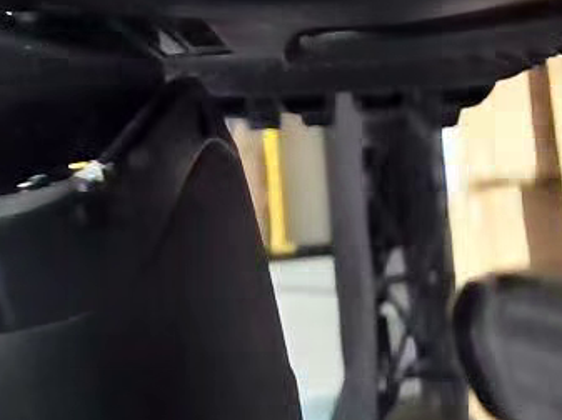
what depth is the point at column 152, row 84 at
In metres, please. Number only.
0.067
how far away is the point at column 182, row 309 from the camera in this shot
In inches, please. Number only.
2.5
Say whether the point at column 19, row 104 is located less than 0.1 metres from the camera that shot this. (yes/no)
Yes
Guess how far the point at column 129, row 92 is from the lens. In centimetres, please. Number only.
6.6
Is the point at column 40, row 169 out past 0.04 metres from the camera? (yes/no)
Yes
